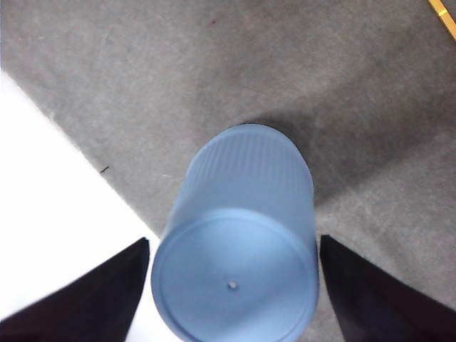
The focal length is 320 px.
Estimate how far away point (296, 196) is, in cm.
12.7
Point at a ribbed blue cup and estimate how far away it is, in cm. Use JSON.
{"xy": [235, 271], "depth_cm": 10.6}
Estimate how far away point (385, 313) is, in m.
0.08
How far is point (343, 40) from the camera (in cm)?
22.0
